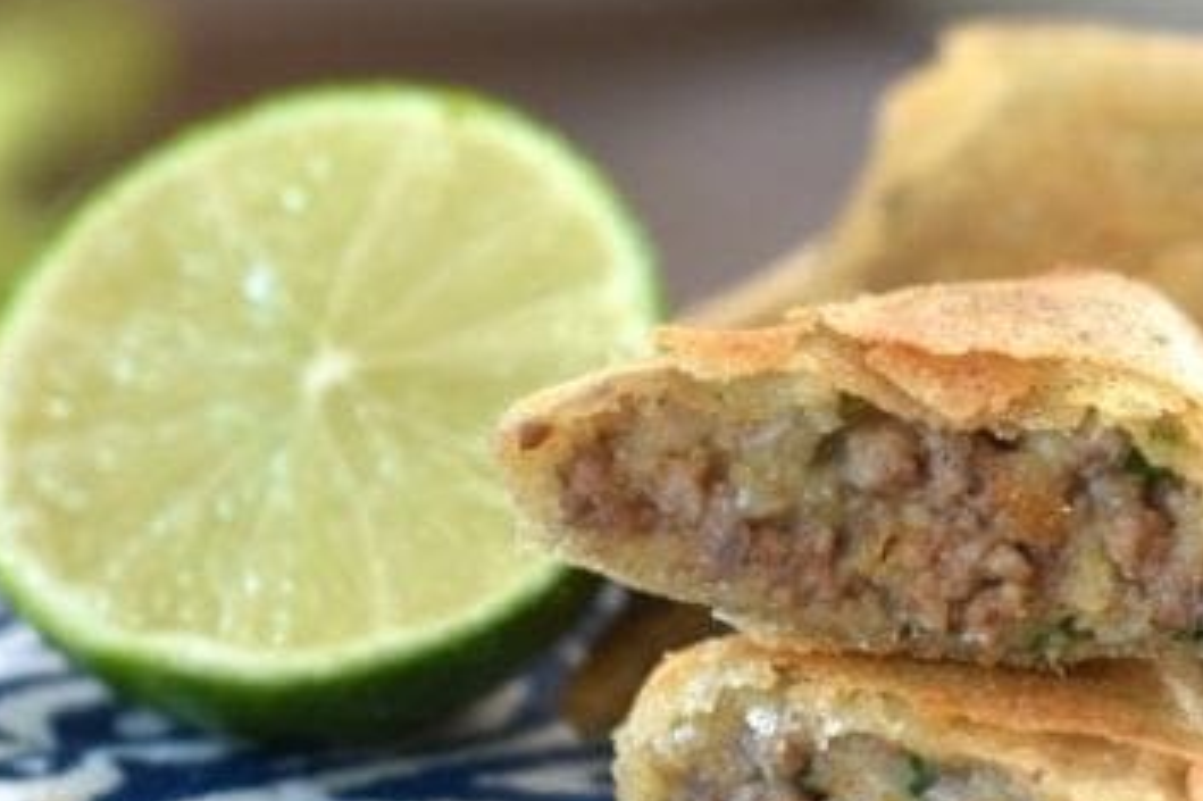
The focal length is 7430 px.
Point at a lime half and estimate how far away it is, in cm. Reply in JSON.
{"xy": [301, 403], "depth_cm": 51.7}
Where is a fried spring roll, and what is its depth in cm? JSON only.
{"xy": [925, 478], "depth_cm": 48.1}
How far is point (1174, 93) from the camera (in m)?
0.529
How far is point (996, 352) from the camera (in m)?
0.478
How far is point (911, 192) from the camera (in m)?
0.525
